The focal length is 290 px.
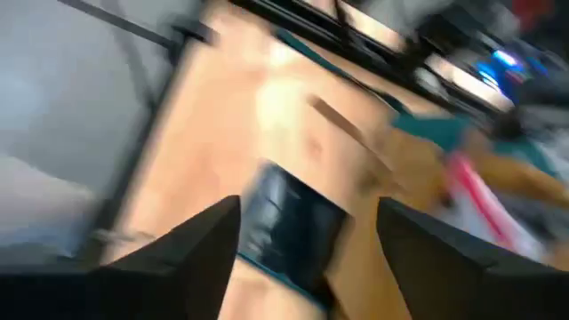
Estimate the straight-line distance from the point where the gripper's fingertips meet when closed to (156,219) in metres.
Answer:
0.191

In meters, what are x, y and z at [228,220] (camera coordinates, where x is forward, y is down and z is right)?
(0.088, 0.019, -0.017)

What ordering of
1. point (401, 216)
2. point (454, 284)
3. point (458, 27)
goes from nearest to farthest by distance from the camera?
1. point (454, 284)
2. point (401, 216)
3. point (458, 27)

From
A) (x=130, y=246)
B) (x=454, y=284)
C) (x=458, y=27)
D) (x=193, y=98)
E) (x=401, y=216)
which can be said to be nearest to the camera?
(x=454, y=284)

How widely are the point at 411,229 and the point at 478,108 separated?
2.283 feet

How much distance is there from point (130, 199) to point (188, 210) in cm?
5.0

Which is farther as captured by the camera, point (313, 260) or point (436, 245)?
point (313, 260)

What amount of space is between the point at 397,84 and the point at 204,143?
15.59 inches

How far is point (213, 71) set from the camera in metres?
0.357

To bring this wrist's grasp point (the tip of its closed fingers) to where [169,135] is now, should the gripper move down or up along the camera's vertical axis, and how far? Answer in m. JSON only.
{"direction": "up", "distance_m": 0.043}

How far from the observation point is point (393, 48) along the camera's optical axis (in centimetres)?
55.2

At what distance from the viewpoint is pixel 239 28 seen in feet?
1.357

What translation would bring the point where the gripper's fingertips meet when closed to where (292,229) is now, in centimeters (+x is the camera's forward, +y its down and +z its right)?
(19.4, 5.5, -0.2)

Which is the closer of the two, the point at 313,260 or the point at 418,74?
the point at 313,260

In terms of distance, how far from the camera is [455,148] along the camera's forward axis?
1.153 ft

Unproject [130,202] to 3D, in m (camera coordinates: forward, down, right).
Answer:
(0.249, 0.037, -0.133)

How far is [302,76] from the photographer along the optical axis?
1.403ft

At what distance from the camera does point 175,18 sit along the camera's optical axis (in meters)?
0.362

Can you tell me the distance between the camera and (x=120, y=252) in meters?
0.229

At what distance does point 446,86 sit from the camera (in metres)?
0.599

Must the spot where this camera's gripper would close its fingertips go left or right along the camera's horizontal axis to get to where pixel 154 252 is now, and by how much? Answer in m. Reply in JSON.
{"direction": "left", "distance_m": 0.039}

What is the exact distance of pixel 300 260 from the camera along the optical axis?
29.2 cm

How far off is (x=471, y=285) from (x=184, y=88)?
325 millimetres

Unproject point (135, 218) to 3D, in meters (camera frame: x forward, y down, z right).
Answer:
(0.245, 0.050, -0.126)

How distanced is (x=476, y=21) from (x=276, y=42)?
300 mm

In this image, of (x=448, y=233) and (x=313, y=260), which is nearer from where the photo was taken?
(x=448, y=233)

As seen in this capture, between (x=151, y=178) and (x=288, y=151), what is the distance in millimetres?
156
